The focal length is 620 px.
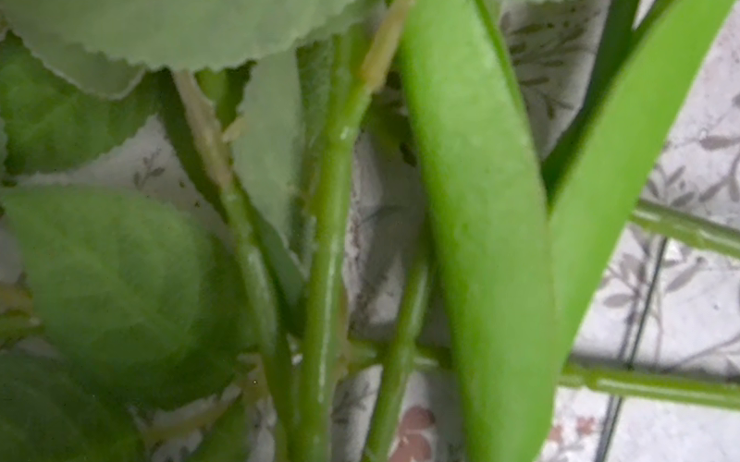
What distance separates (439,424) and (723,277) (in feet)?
0.21

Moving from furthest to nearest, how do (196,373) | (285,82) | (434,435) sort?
(434,435)
(196,373)
(285,82)

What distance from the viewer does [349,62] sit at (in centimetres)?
9.0

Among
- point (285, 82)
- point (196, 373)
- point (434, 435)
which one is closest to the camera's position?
point (285, 82)

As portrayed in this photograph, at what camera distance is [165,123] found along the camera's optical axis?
0.11 m

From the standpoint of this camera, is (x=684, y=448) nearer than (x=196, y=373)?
No

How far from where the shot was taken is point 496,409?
4.28 inches

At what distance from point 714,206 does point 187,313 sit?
105mm

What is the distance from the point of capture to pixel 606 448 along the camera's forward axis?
134 millimetres

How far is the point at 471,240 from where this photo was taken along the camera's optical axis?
100mm

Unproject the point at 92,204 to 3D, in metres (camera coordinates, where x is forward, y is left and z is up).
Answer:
(0.097, 0.046, 0.004)

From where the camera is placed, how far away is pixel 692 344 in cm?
13.5

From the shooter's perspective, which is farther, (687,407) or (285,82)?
(687,407)

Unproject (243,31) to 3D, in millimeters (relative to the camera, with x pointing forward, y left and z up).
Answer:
(81, 17, 25)

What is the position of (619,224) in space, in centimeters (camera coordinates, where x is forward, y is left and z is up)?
(11.1, -4.1, 0.2)

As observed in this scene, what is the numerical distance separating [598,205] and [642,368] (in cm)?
4.2

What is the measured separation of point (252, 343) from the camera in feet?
0.37

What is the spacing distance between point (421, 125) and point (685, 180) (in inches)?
2.62

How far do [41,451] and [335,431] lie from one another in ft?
0.18

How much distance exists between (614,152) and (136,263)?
8.0cm

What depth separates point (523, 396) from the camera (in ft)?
0.36

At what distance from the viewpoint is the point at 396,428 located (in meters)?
0.13

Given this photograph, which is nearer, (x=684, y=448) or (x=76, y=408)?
(x=76, y=408)
